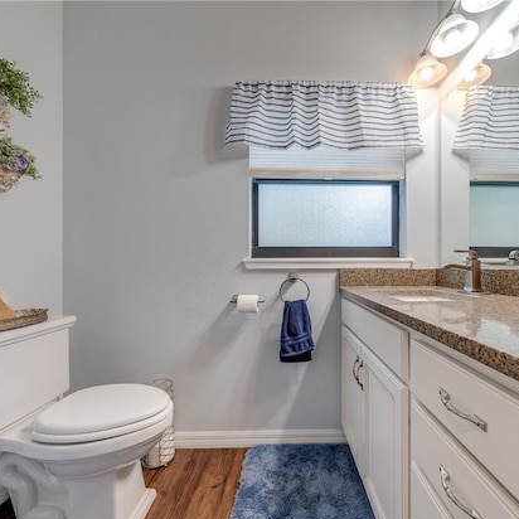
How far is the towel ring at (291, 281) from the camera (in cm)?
158.6
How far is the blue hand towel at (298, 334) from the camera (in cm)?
149.5
